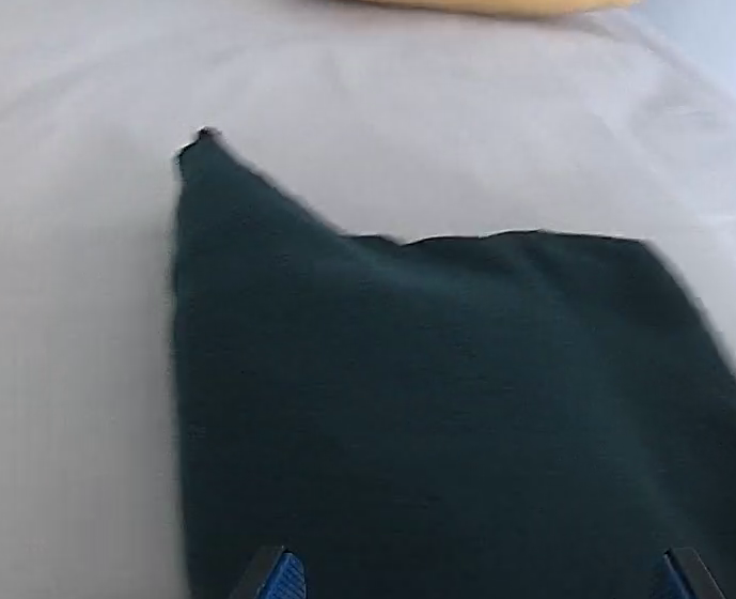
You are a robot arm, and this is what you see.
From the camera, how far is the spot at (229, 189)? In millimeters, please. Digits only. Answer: 322
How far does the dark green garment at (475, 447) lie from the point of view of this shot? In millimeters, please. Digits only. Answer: 234
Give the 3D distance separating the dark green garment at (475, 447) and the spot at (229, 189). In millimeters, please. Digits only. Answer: 177
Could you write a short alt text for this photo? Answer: A gripper's view of a dark green piece of fabric with a pointed corner, lying on a pale surface.
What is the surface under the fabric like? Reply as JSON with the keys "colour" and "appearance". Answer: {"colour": "off-white", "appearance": "plain, like a slightly wrinkled cloth"}
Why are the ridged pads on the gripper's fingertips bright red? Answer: The ridged pads on the gripper's fingertips are actually blue, not red.
